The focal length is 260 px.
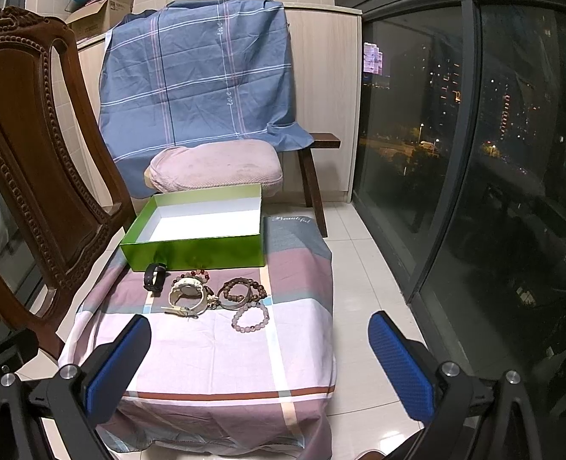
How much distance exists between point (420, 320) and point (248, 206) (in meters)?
0.735

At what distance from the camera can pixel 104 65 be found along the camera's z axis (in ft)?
2.800

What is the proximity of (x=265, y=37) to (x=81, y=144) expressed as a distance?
46.21 inches

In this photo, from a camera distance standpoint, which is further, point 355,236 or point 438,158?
point 355,236

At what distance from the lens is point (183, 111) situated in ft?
3.538

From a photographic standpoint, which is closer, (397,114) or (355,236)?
(397,114)

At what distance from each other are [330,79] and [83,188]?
117.6 centimetres

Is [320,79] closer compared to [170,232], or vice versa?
[170,232]

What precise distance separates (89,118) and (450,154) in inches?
37.89

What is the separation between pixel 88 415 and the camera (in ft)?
0.143

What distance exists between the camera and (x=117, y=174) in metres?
0.503

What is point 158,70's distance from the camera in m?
0.954

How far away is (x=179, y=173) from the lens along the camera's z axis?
0.669 meters

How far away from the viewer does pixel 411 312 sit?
88.6 centimetres

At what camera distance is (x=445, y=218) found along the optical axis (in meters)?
0.692

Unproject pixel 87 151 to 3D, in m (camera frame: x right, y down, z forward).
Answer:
(-1.138, -0.482, 1.173)

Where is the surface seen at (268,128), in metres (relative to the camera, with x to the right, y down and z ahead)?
(-0.064, -0.477, 1.165)
